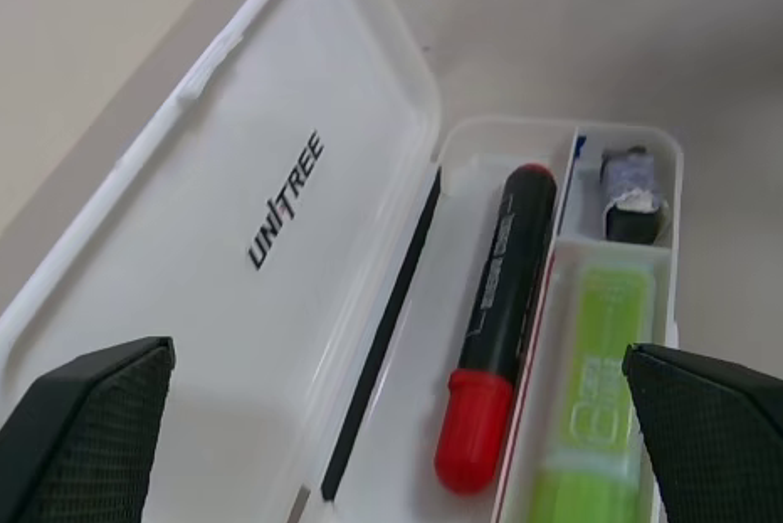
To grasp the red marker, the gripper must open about 1.7 cm.
